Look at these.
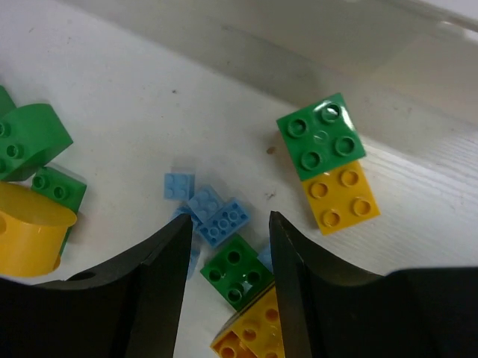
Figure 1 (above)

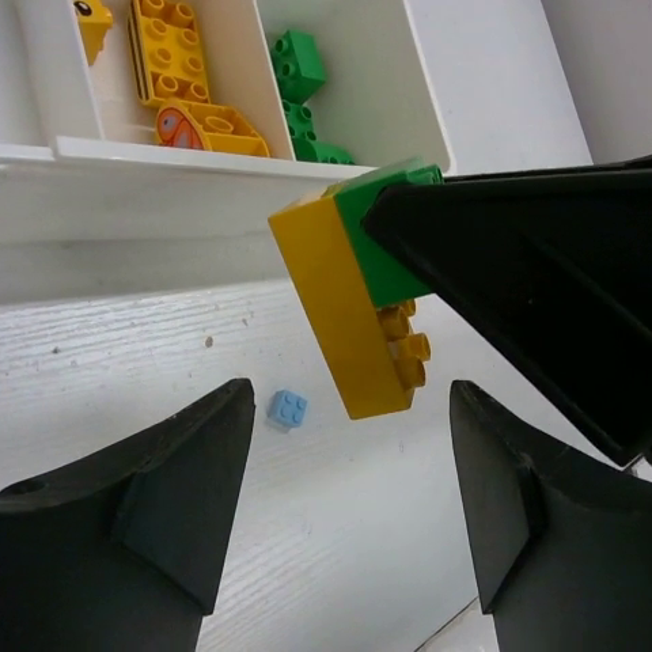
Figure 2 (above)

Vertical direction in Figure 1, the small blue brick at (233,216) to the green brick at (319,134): up.
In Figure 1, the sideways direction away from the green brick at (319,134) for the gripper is left.
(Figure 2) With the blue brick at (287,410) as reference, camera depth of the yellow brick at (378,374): closer.
